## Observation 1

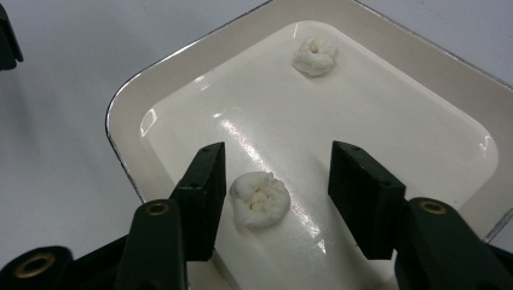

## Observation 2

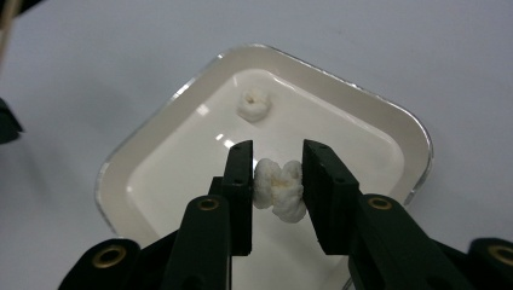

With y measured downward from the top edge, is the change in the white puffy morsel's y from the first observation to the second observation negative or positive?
Negative
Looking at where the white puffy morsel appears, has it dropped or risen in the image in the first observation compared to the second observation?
Dropped
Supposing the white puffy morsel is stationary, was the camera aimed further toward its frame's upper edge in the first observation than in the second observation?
Yes
